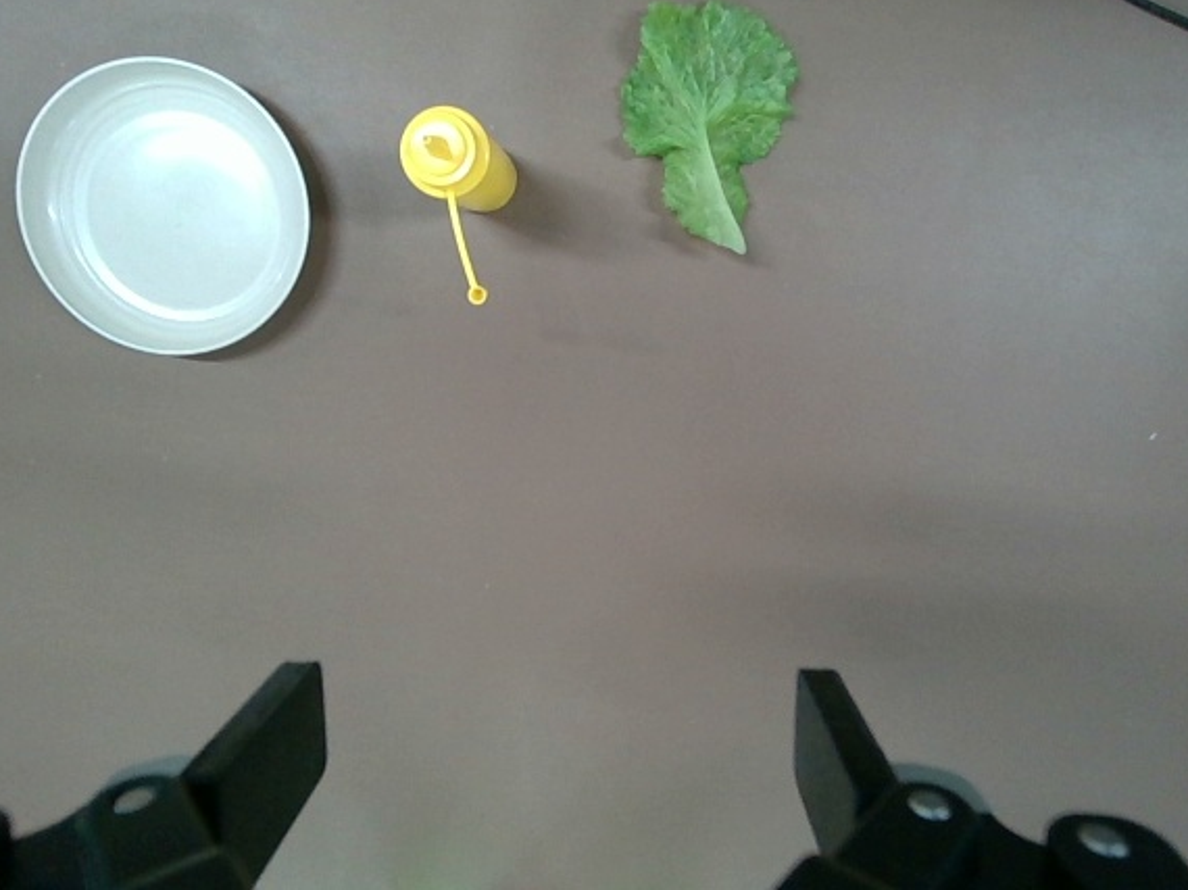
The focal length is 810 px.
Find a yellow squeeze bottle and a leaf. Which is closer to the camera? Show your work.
Yellow squeeze bottle: at (455, 161), depth ≈ 41.8 cm
Leaf: at (705, 103), depth ≈ 54.1 cm
Compare the depths: 41.8 < 54.1
Closer: yellow squeeze bottle
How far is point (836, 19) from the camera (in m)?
0.55
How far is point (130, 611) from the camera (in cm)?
62.1
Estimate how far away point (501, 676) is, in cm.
62.9
